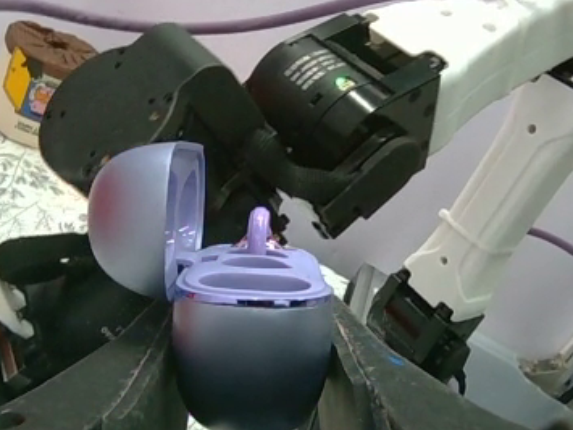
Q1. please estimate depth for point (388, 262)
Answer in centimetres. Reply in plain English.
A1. From where the picture was taken, point (388, 262) is about 86.9 cm away.

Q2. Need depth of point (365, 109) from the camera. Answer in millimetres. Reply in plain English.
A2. The depth of point (365, 109) is 263 mm.

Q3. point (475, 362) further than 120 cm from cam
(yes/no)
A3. no

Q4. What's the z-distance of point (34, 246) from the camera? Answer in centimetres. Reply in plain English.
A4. The distance between the lens and point (34, 246) is 26.6 cm.

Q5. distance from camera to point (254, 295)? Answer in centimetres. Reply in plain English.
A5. Relative to the camera, point (254, 295) sits at a depth of 9.8 cm.

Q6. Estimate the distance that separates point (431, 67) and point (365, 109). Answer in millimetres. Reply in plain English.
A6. Measured point to point, point (431, 67) and point (365, 109) are 42 mm apart.

